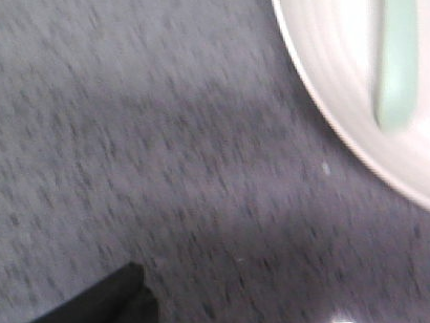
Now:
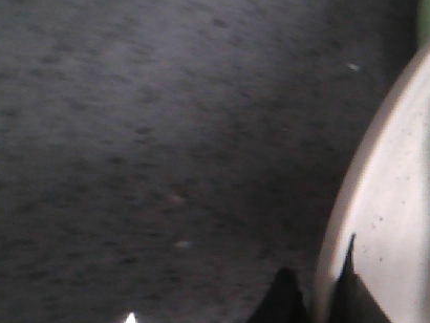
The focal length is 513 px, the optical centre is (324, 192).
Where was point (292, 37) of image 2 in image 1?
out of view
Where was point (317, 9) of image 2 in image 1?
out of view
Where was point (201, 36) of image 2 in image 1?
out of view
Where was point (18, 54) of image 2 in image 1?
out of view
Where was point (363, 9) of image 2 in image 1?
out of view
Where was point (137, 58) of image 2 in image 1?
out of view
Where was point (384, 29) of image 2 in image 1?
out of view
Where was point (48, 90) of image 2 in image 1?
out of view
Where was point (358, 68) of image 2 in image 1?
out of view
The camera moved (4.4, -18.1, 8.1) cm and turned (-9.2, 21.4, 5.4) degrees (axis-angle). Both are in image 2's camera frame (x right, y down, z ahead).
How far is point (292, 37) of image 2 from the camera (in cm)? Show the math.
Same point in image 1: out of view, so can't triangulate
Estimated depth ~ 20.4 cm
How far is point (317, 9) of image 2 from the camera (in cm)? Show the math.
Same point in image 1: out of view, so can't triangulate
Estimated depth ~ 21.0 cm
